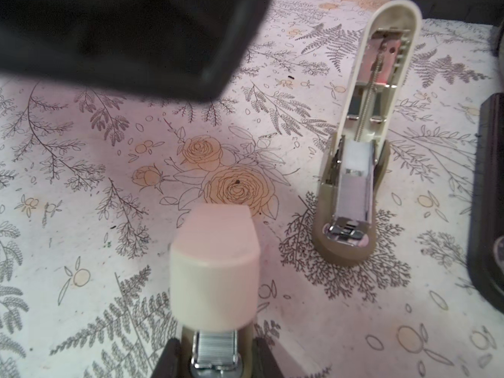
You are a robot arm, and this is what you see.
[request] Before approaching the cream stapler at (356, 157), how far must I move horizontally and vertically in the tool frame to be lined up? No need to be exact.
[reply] Right 7 cm / up 5 cm
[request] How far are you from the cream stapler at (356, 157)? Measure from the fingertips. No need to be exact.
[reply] Approx. 11 cm
